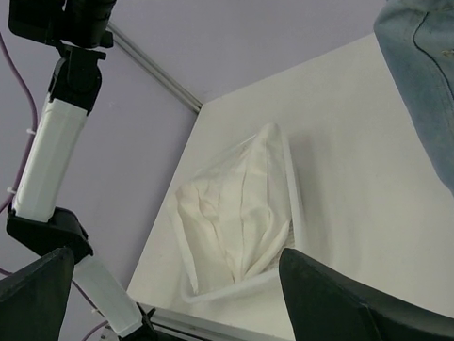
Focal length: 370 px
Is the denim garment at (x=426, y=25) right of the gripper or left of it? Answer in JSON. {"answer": "right"}
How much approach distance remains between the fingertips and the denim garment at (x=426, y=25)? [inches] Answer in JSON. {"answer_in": 9.5}
